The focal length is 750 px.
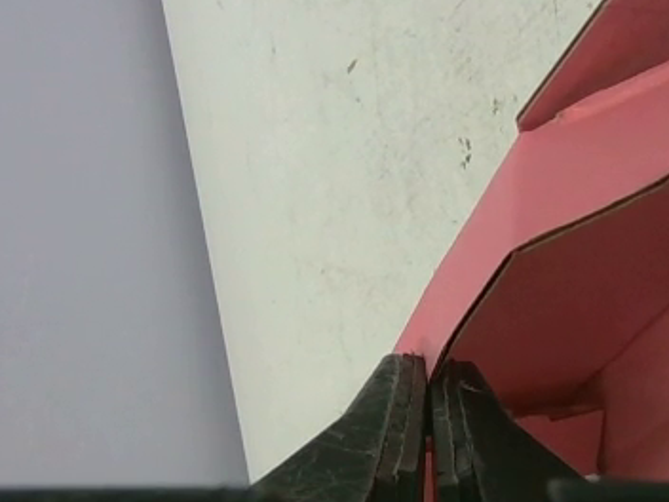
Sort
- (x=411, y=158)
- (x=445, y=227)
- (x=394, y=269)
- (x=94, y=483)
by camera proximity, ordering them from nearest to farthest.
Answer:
(x=445, y=227) → (x=411, y=158) → (x=394, y=269) → (x=94, y=483)

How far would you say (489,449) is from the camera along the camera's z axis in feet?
0.30

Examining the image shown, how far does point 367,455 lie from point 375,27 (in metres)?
0.27

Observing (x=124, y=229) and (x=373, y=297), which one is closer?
(x=373, y=297)

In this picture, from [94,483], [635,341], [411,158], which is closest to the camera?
[635,341]

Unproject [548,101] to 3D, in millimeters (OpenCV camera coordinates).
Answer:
(34, -24, 115)

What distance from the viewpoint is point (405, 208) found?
325mm

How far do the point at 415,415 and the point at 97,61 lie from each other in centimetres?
74.8

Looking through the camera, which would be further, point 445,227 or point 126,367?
point 126,367

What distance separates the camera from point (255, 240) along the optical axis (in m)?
0.56

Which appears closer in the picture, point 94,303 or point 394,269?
point 394,269

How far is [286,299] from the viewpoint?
1.671ft

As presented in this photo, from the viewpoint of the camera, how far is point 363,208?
366 millimetres

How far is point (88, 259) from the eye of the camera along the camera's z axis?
2.405ft

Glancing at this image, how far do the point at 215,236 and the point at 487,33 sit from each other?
474 millimetres

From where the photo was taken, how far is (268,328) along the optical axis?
0.55 m

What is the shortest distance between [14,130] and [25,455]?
0.978ft

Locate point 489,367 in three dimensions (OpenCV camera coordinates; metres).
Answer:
(0.036, 0.027, 0.173)

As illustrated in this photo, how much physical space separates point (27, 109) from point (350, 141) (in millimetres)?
490

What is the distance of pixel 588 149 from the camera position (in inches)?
4.54

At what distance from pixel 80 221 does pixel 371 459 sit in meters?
0.70

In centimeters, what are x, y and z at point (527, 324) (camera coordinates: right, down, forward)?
(4.3, 1.6, 16.2)

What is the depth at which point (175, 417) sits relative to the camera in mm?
719
